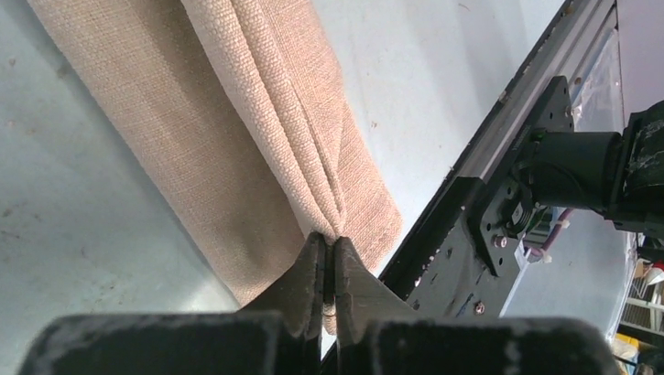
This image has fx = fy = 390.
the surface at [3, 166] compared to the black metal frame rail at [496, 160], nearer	the surface at [3, 166]
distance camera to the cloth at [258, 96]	0.122 m
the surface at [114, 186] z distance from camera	0.130 m
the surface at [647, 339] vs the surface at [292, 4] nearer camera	the surface at [292, 4]
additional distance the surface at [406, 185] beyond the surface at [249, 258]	0.078 m
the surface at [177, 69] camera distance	0.135 m
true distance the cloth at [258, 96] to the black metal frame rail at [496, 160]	0.244 m
